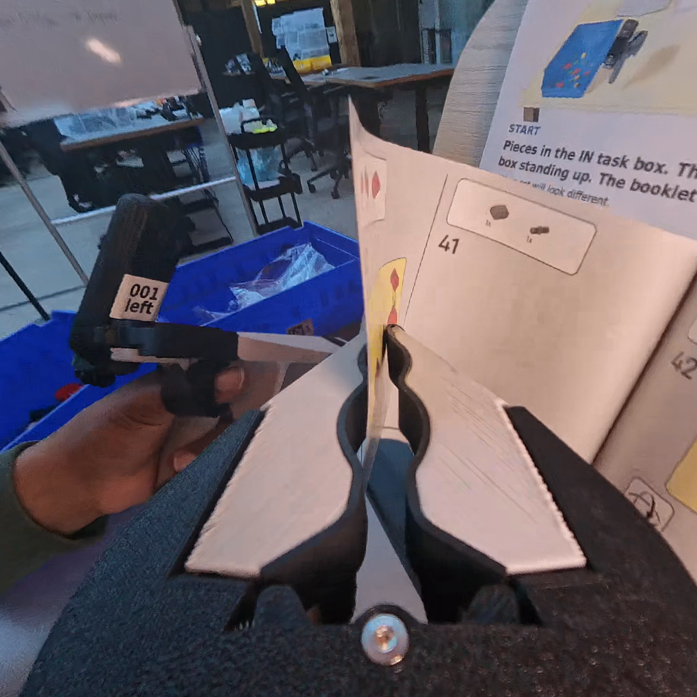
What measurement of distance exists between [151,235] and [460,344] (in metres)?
0.215

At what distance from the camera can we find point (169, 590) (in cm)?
6.2

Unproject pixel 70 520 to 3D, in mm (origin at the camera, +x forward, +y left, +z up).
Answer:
(264, 164, -104)

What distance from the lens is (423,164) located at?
174 mm

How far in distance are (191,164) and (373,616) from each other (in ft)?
12.343

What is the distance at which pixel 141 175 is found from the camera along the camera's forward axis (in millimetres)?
2910

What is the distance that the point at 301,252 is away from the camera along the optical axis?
70.5cm

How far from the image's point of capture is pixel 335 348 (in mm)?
240

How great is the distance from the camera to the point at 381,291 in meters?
0.131

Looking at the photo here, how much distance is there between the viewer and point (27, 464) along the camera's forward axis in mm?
260

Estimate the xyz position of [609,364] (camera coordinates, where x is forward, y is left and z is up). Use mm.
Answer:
(141, -95, -6)

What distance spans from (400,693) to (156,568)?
41 mm

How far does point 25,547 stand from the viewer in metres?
0.268

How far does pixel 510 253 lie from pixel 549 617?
136 millimetres

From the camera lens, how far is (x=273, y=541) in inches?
2.65

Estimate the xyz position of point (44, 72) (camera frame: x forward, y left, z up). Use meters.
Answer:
(1.967, 1.251, 1.150)

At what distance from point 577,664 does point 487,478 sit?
0.033 metres
